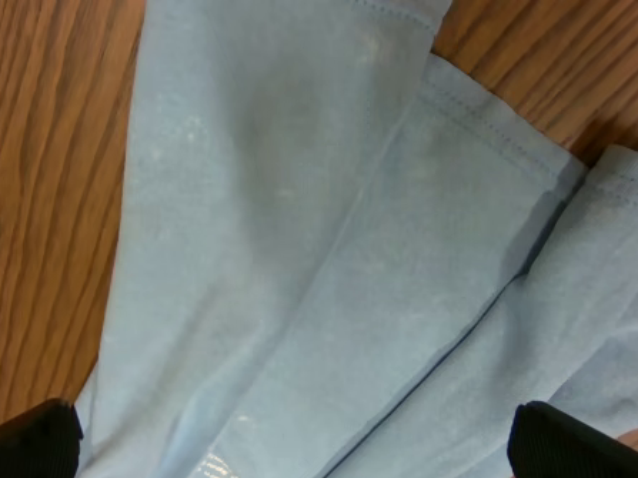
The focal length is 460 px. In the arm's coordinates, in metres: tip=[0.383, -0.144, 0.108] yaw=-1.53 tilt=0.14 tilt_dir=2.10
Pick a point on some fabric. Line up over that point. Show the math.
Fabric: at (353, 301)
Spot straight below the gripper: (329, 212)
Offset right in the image: about 0.012 m
Offset up in the image: about -0.044 m
Image right, in the arm's axes = (cos(yaw), sin(yaw)) = (cos(-1.53), sin(-1.53)) = (0.041, -0.999)
Image up, in the arm's axes = (-sin(yaw), cos(yaw)) = (0.999, 0.041)
Move = offset right * image right + offset up * image up = 0.012 * (0.041, -0.999) + (-0.044) * (0.999, 0.041) = (-0.043, -0.014) m
Goal = tip + move = (0.383, -0.144) + (-0.043, -0.014) = (0.340, -0.158) m
Distance to move = sqrt((-0.043)^2 + (-0.014)^2) = 0.045 m
Lined up before moving (within 0.02 m)? 0.045 >= 0.02, so no
